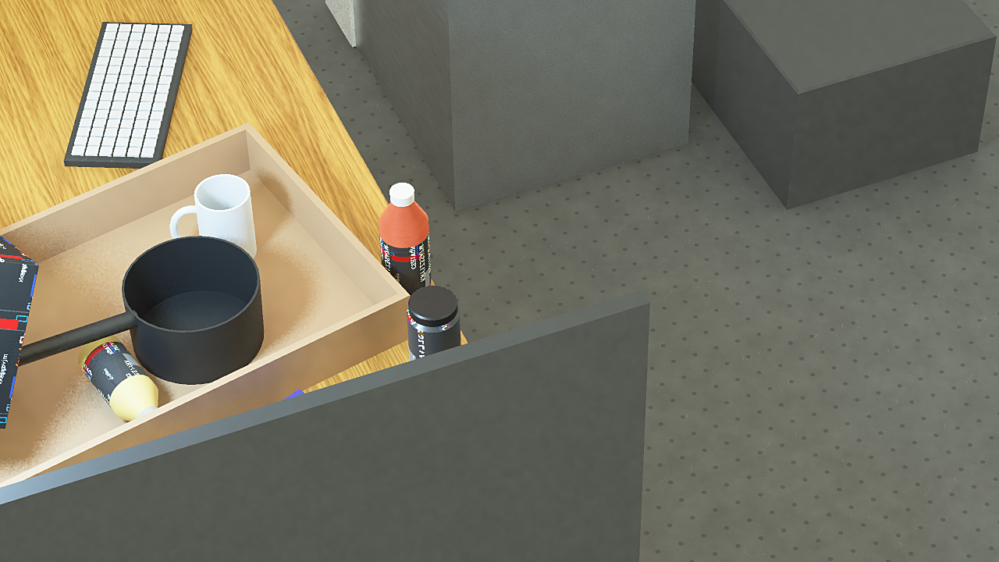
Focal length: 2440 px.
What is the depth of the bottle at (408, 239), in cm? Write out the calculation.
Physical size ~ 6.0 cm
Opposite edges: (380, 241), (428, 238)
Size in the image = sqrt((428 - 380)**2 + (241 - 238)**2) = 48 px
Depth = focal length * physical size / size in the image = 2440 * 6.0 / 48 = 305.0 cm
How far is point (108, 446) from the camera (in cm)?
285.6
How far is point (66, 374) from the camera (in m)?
3.024
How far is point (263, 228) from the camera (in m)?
3.209
